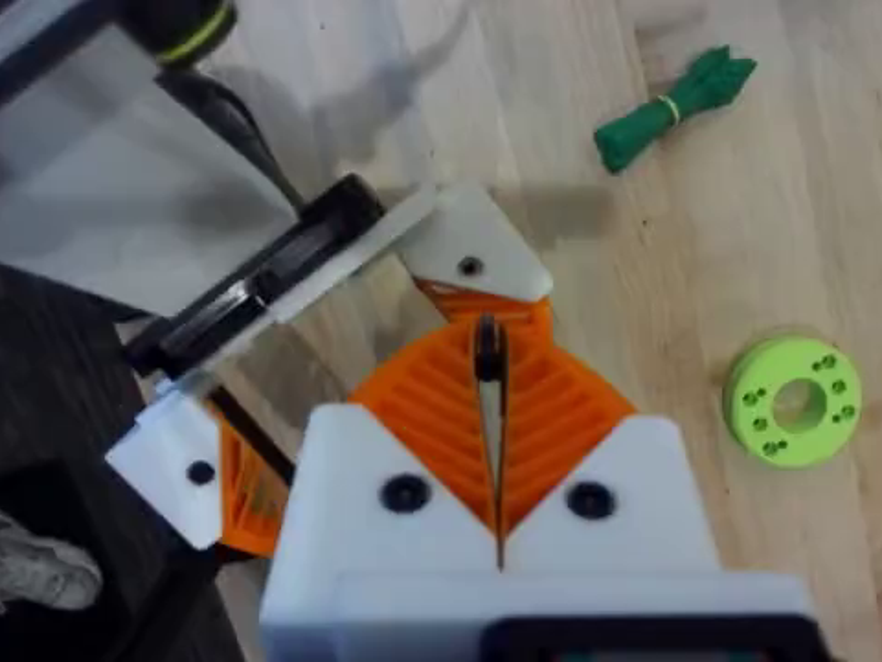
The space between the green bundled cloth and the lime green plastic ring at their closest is 0.146 metres.
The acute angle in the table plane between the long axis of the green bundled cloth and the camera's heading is 58°.
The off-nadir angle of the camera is 11°.
